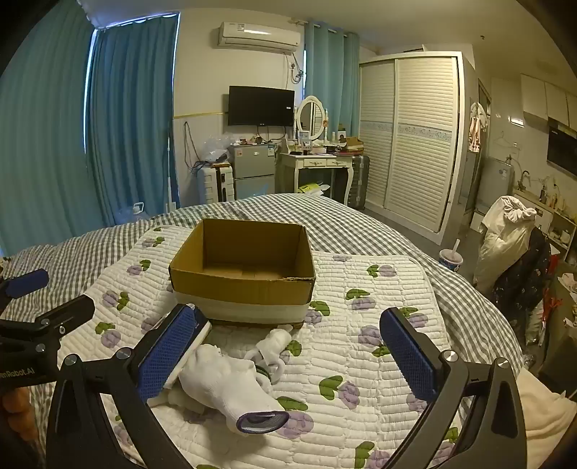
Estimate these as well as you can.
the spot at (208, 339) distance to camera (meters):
0.32
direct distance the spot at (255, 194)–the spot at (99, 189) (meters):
1.63
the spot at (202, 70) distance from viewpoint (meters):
1.60
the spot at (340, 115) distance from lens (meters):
2.43
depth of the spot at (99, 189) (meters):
1.56
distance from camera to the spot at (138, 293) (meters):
0.38
